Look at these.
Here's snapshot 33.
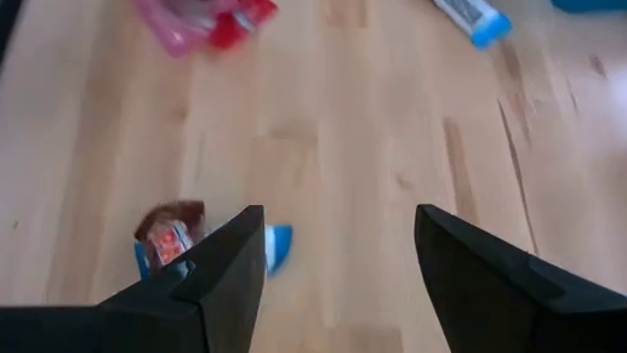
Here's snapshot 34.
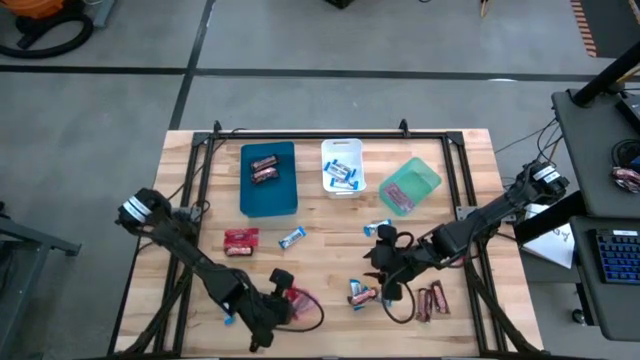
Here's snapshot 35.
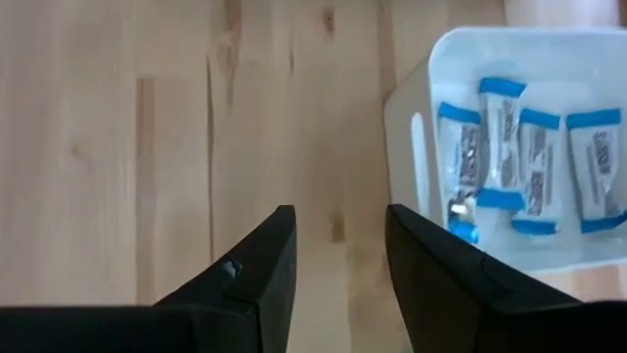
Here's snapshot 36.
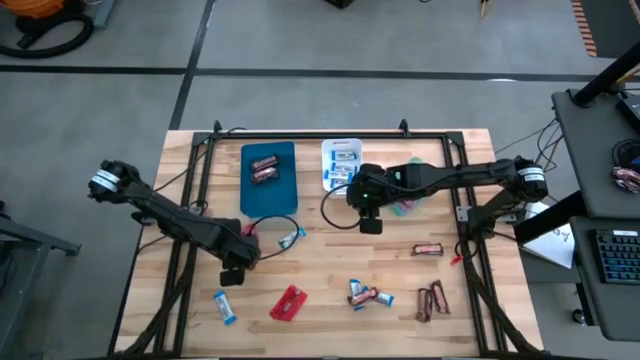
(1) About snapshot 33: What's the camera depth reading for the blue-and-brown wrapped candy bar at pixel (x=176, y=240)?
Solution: 20.7 centimetres
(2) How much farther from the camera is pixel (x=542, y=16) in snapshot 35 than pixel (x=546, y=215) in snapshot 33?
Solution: 5.6 centimetres
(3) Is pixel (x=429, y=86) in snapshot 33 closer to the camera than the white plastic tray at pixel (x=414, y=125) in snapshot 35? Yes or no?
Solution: No
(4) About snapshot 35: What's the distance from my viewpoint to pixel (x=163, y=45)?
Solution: 25.0 centimetres
